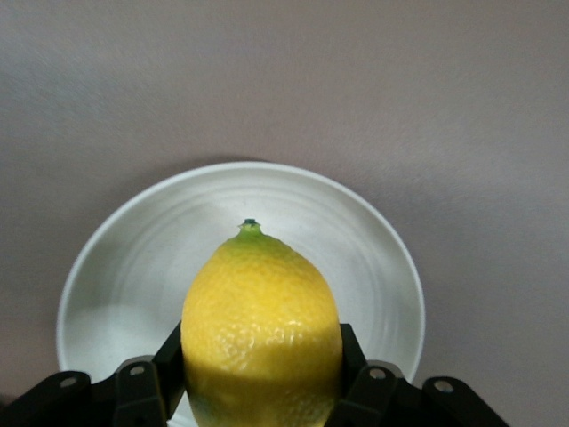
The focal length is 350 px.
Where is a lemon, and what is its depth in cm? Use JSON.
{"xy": [261, 338], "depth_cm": 11.3}
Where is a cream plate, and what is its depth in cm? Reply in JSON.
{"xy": [133, 271], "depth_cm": 18.6}
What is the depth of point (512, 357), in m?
0.243
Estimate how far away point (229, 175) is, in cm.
17.1
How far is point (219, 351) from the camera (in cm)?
11.4
